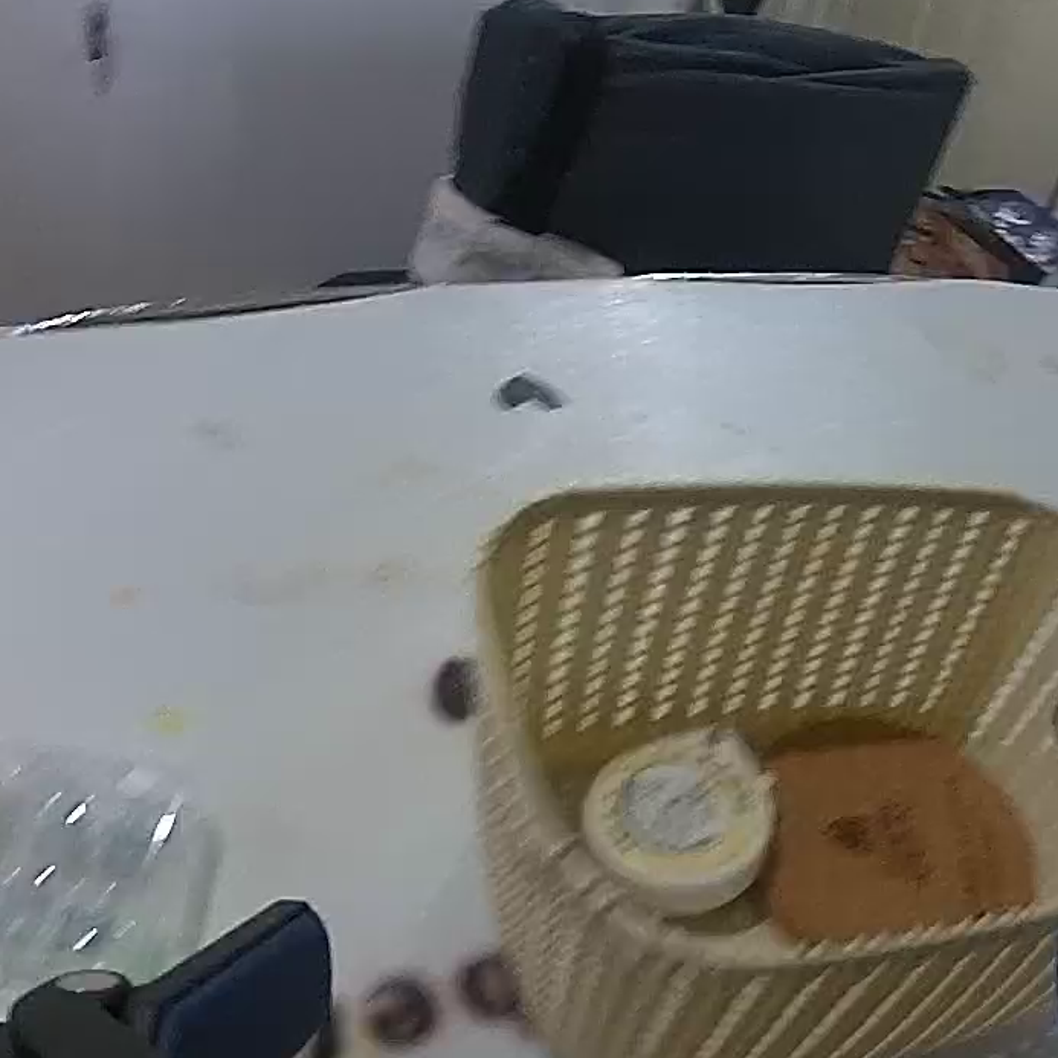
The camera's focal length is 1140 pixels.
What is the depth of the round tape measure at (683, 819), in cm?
31.7
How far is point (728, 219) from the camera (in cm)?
75.0
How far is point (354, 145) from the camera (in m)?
1.012
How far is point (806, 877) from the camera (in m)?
0.326
